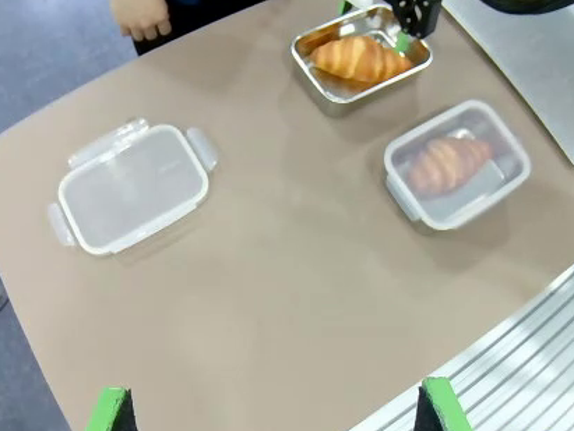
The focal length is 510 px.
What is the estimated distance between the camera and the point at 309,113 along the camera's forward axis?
70.5 centimetres

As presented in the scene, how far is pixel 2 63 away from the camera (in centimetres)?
177.2

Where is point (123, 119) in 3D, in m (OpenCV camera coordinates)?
(-0.231, -0.139, 0.687)

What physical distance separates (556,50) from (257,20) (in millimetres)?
527

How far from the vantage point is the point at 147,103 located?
0.696 m

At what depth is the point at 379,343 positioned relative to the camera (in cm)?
60.6

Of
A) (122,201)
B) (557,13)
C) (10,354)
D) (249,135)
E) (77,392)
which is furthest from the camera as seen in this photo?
(10,354)

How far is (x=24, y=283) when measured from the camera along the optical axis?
602 mm

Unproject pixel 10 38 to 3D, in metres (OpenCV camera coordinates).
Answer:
(-1.144, -0.764, 1.816)

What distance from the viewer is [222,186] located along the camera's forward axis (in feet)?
2.169

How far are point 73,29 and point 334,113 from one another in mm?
1590

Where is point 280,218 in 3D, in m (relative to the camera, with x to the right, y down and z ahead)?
(-0.009, 0.003, 0.651)

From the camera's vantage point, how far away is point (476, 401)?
28.18 inches

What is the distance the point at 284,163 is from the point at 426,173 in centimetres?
19.0

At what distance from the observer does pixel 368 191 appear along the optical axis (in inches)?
26.45

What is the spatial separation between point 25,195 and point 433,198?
0.562m

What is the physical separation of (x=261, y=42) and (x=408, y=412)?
1.973 feet

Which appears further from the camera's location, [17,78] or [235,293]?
[17,78]

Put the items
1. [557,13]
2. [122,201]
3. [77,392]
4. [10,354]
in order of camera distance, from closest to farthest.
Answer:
1. [77,392]
2. [122,201]
3. [557,13]
4. [10,354]

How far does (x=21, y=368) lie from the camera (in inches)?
54.97

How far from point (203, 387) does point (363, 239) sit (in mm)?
275

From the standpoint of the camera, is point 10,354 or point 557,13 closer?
point 557,13
